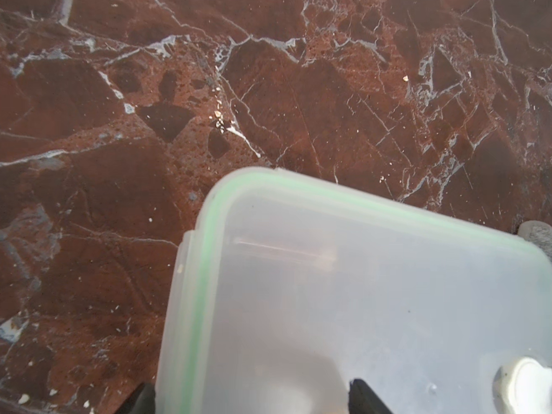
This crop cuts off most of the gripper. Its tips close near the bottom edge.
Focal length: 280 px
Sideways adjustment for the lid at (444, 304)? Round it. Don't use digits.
right by nine centimetres
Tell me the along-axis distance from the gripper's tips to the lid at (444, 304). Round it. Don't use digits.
four centimetres
